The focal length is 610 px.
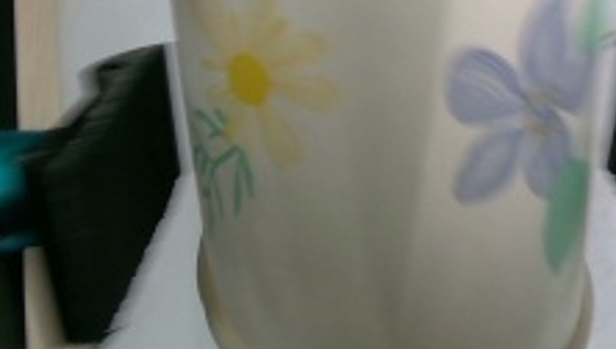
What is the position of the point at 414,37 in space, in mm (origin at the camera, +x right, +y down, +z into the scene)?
(11, -14, 60)

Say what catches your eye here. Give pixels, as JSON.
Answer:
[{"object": "cup", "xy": [384, 59]}]

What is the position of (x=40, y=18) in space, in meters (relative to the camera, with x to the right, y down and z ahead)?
(-0.077, -0.045, 0.175)

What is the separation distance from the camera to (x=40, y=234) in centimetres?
7.2

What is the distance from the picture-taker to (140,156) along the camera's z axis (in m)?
0.090

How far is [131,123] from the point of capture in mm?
88

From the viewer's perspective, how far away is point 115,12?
6.90 inches

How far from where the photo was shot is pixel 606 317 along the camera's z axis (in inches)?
6.13

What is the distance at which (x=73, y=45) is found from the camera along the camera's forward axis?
0.566ft

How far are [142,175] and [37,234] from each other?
21 millimetres

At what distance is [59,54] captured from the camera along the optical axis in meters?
0.172

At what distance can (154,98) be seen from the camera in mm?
96
